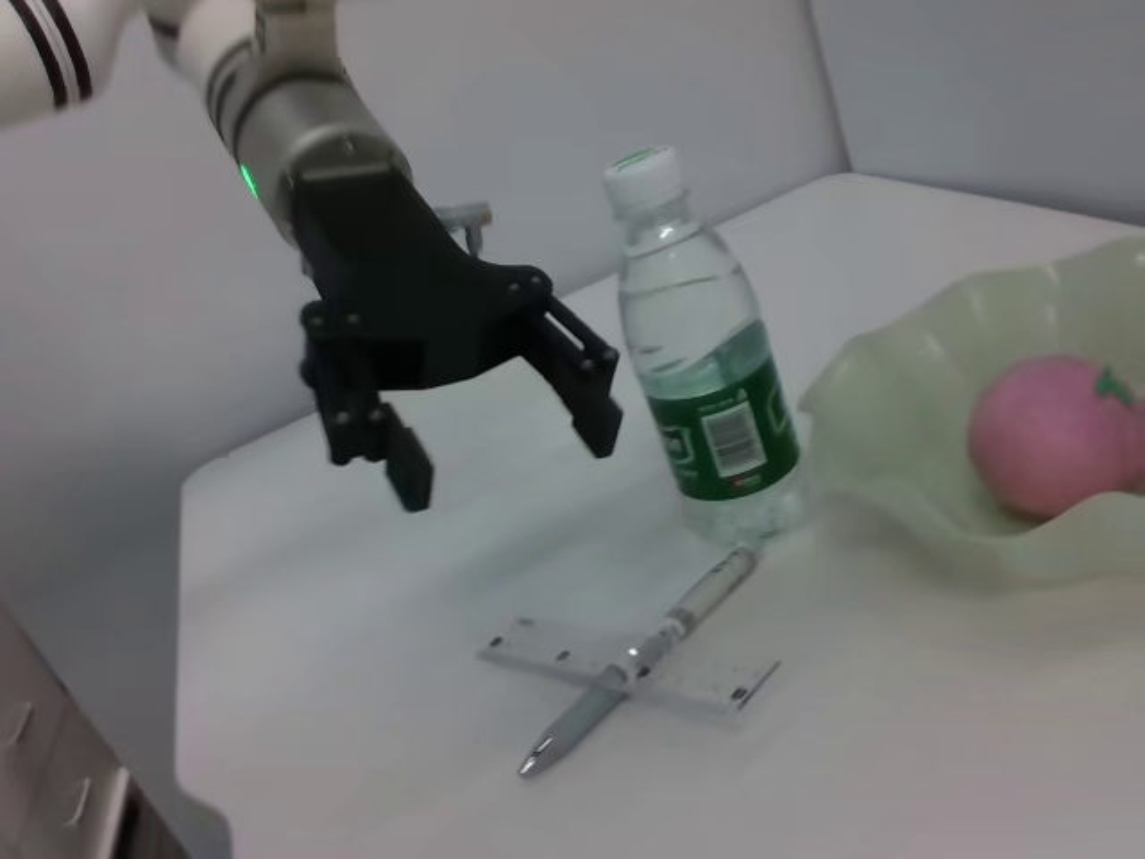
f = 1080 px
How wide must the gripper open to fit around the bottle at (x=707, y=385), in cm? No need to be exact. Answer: Approximately 6 cm.
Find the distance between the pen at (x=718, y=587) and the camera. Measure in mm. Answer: Approximately 458 mm.
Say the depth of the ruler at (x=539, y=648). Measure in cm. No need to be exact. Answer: 47 cm or so.
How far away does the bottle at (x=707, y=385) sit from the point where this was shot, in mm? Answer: Somewhere near 450 mm.
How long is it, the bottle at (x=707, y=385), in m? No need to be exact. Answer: Somewhere around 0.18 m.
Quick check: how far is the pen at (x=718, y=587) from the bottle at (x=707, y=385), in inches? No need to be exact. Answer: The distance is about 3 in.
